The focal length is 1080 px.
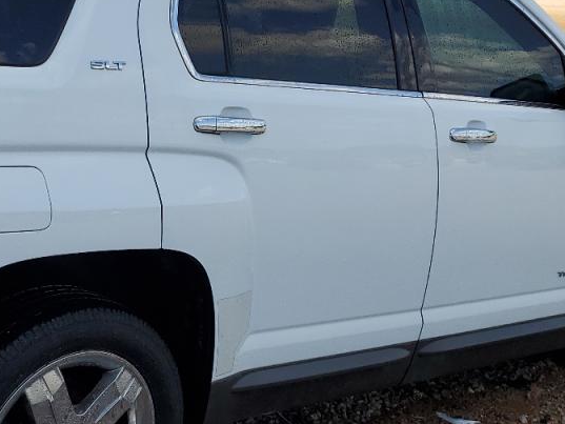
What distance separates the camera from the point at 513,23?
409 cm

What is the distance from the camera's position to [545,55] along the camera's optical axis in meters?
4.18

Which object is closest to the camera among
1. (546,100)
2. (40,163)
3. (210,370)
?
(40,163)

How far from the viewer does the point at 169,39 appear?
292 cm

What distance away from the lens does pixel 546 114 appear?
407cm

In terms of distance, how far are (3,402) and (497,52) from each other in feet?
7.46

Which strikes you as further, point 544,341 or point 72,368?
point 544,341

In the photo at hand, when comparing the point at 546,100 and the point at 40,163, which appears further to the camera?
the point at 546,100

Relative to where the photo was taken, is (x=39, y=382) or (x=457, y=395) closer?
(x=39, y=382)

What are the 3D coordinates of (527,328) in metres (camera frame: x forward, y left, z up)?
(4.21, -0.91, -0.44)

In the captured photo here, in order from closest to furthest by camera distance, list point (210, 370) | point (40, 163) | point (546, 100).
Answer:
point (40, 163) < point (210, 370) < point (546, 100)

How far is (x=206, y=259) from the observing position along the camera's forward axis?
2948mm

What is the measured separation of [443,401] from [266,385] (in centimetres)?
151

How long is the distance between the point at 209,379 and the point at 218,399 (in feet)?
0.27

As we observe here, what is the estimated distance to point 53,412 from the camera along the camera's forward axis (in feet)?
8.94

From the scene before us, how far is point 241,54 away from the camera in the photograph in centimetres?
312

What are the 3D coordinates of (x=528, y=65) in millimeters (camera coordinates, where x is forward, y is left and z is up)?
(4101, -894, 537)

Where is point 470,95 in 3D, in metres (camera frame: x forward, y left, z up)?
(3.83, -0.64, 0.40)

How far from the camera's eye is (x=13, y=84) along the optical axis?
2.52 m

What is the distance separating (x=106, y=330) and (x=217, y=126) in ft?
2.10

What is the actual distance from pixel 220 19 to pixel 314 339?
3.39ft

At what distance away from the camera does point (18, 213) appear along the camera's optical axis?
2.49m

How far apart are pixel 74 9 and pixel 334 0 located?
102 centimetres
